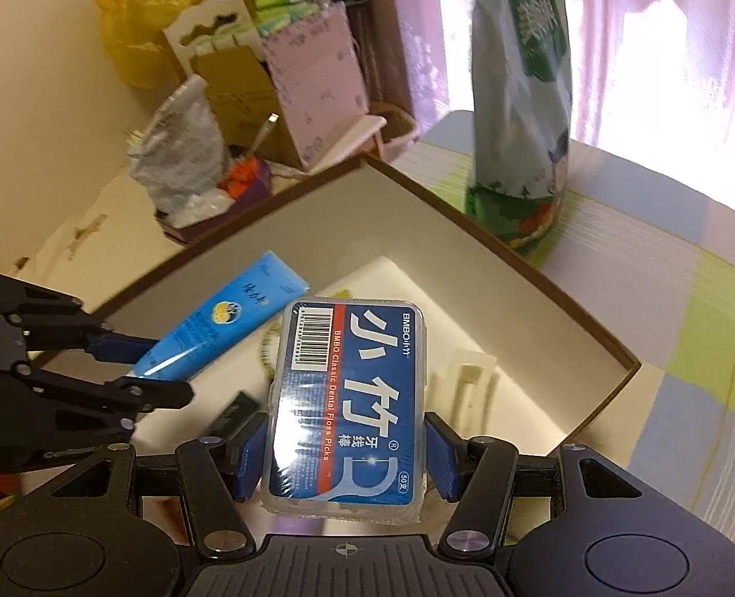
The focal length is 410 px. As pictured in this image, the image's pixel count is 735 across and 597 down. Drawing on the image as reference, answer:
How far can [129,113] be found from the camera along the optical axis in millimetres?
1240

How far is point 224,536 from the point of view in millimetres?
55

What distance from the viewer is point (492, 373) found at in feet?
0.897

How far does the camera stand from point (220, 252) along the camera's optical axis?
28.6cm

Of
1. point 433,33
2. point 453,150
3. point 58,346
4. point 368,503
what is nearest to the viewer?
point 368,503

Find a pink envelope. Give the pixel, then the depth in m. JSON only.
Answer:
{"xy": [314, 78], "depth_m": 1.016}

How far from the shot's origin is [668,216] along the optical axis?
373mm

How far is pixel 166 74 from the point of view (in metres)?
1.095

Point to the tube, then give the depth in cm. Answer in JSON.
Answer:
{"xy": [220, 327], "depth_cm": 22.9}

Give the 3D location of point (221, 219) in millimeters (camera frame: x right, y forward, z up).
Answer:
(-327, 887, 183)

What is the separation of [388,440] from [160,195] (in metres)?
1.008

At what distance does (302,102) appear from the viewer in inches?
39.49

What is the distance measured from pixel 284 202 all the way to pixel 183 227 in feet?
2.295

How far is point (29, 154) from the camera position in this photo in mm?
995

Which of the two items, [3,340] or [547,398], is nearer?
[3,340]

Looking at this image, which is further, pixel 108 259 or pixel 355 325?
pixel 108 259

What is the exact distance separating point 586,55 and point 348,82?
2.586ft

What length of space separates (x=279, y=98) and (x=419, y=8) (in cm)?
73.2

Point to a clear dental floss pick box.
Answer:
(347, 405)

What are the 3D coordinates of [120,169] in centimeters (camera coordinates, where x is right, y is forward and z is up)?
(-92.9, 132.1, 50.9)
